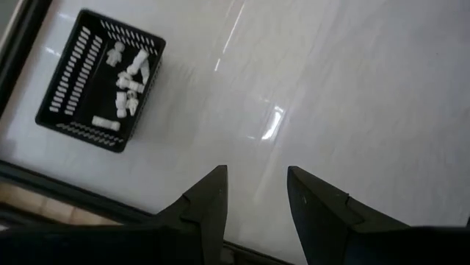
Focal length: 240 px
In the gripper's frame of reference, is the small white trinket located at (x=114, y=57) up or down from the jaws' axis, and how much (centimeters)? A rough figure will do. up 4 cm
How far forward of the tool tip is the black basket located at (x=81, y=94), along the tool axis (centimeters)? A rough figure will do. 23 cm
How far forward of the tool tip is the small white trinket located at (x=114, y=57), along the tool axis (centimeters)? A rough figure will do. 26 cm
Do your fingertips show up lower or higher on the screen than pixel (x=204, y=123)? lower
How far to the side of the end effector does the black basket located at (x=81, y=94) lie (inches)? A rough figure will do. left 9 in
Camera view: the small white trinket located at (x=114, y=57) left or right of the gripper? left
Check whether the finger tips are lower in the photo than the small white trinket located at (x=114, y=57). yes
